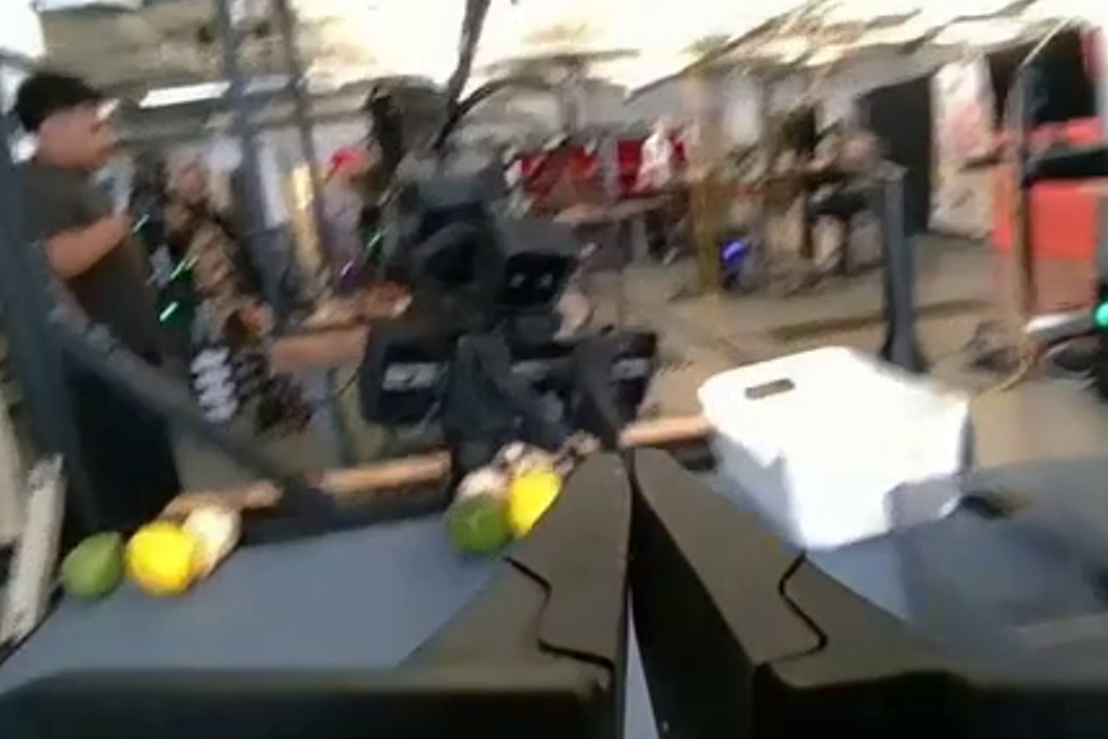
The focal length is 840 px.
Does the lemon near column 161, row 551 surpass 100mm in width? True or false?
false
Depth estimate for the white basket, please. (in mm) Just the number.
584
